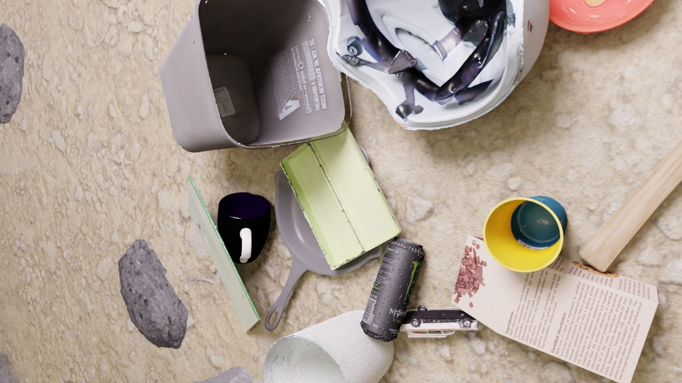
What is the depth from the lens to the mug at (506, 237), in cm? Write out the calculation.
Opposite edges: (483, 229), (566, 229)
Actual span parallel to the image plane ≈ 9.3 cm
Span in the image = 566 - 483 = 83 px
Focal length ≈ 490 px
Distance from the camera = focal length × actual span / span in the image = 490 × 9.3 / 83 = 54.9 cm
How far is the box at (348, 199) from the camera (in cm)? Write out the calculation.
Opposite edges: (311, 141), (367, 252)
Actual span parallel to the image plane ≈ 18.0 cm
Span in the image = √((367 - 311)² + (252 - 141)²) = 124 px
Distance from the camera = focal length × actual span / span in the image = 490 × 18.0 / 124 = 71.1 cm
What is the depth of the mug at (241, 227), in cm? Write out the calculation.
Opposite edges: (244, 192), (244, 263)
Actual span parallel to the image plane ≈ 11.6 cm
Span in the image = 263 - 192 = 71 px
Distance from the camera = focal length × actual span / span in the image = 490 × 11.6 / 71 = 80.1 cm
